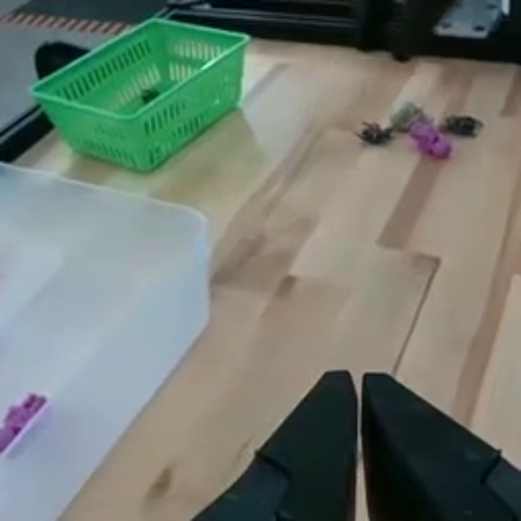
How wide is the green bin @ x=176, y=58 from the gripper's point of view, in metres? Round it. Tell me briefly.
Answer:
The green bin @ x=176, y=58 has a width of 0.17 m.
Which is nearer to us in this shot, the green bin @ x=176, y=58 or the small dark trinket @ x=458, y=125? Answer in a sentence.
Answer:
For the green bin @ x=176, y=58 versus the small dark trinket @ x=458, y=125, closer to the camera is the small dark trinket.
How far apart, point to point, are the green bin @ x=176, y=58 and the small dark trinket @ x=458, y=125, in metres? Round it. Answer in a sentence.
Answer:
The distance of the green bin @ x=176, y=58 from the small dark trinket @ x=458, y=125 is about 0.26 m.
